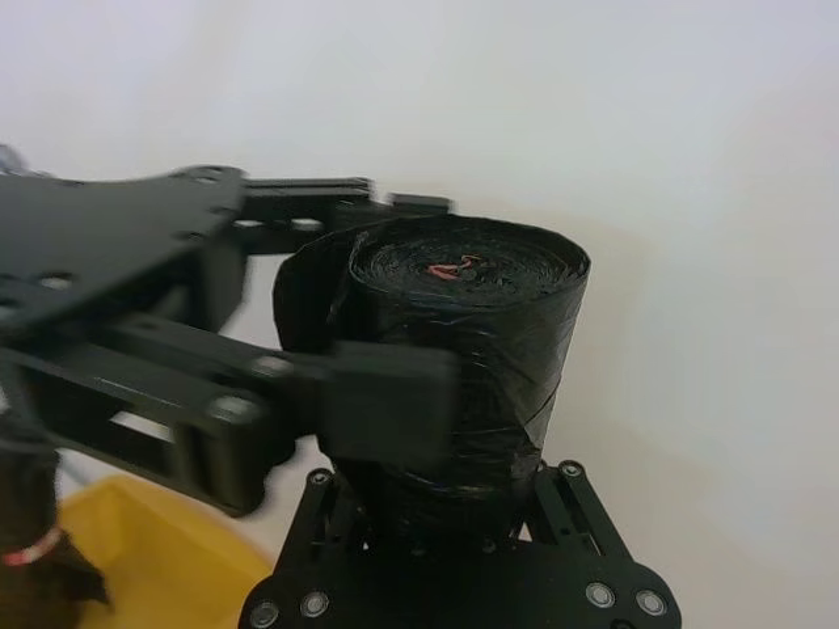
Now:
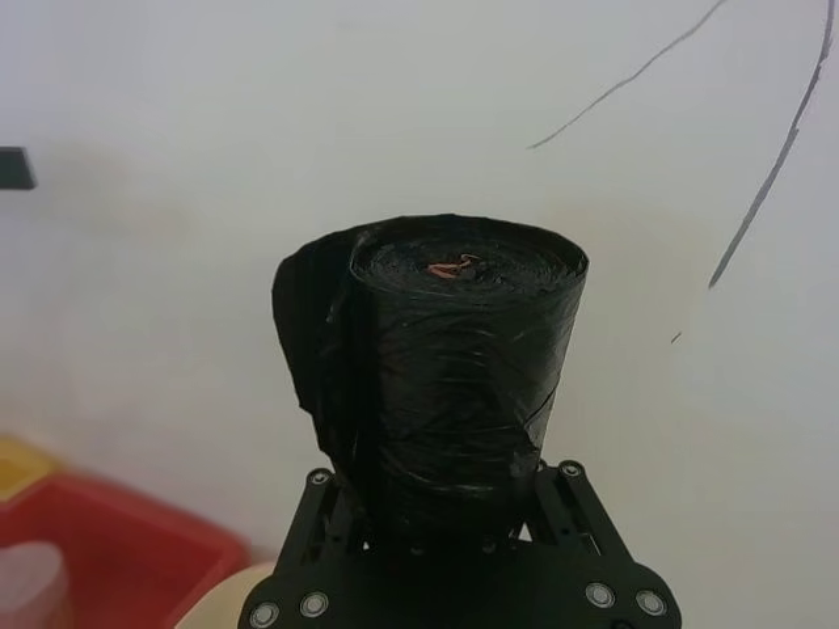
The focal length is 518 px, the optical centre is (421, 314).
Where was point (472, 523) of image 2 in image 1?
on the gripper
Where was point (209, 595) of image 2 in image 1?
out of view
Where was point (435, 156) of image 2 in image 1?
out of view
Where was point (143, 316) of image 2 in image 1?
hidden
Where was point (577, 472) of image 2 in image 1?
on the gripper
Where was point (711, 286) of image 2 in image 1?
out of view
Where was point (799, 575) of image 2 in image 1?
out of view
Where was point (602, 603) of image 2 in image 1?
on the gripper
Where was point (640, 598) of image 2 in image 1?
on the gripper
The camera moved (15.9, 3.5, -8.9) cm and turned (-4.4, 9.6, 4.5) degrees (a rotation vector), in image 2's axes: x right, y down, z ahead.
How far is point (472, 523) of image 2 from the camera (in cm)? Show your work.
Same point in image 1: it moves with the camera, so can't triangulate
Depth: about 12.0 cm
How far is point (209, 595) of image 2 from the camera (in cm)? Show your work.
Same point in image 1: out of view, so can't triangulate
Depth: about 30.4 cm
